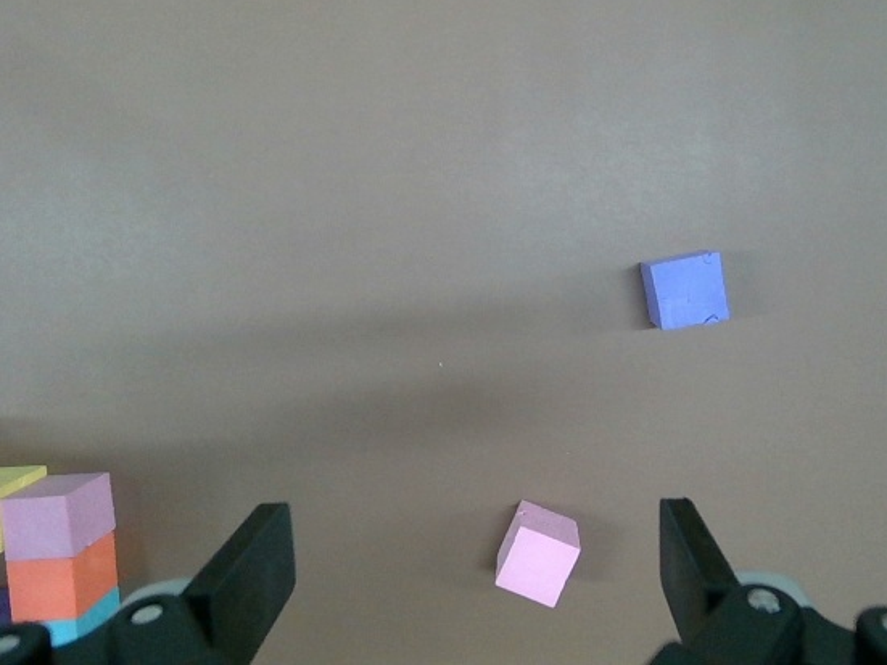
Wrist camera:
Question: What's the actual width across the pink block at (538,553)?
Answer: Close to 65 millimeters.

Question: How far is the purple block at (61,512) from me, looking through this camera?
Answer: About 572 millimeters.

